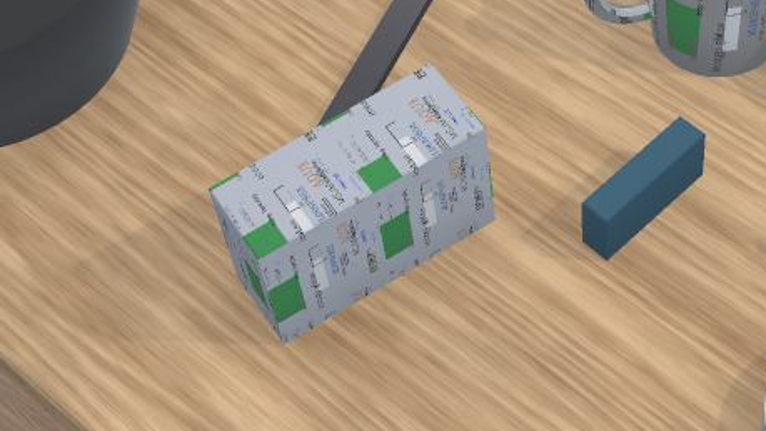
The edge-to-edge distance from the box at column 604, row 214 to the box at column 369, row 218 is 4 centimetres.
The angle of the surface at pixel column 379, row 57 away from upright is 89°.
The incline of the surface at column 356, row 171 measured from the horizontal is 0°.
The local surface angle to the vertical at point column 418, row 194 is 0°.
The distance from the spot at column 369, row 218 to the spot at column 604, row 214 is 11 centimetres.
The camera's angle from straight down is 33°.
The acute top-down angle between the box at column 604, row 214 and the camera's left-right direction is 43°.
